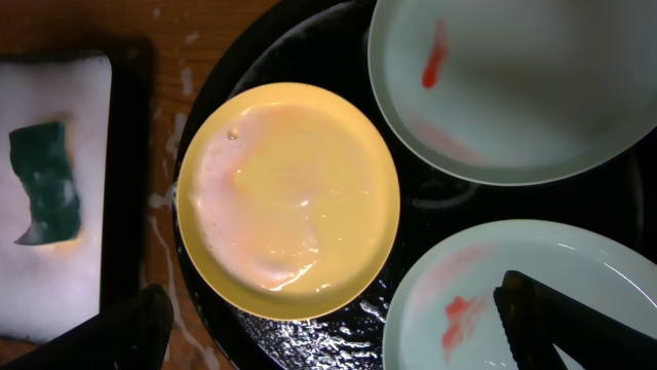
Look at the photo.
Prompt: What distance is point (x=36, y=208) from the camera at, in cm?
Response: 30.9 cm

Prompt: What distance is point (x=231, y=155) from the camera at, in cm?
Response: 28.5 cm

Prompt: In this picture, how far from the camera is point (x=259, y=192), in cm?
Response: 28.0 cm

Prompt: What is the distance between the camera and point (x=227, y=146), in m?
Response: 0.284 m

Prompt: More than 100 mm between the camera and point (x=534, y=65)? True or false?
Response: true

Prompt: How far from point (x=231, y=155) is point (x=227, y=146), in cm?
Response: 0.9 cm

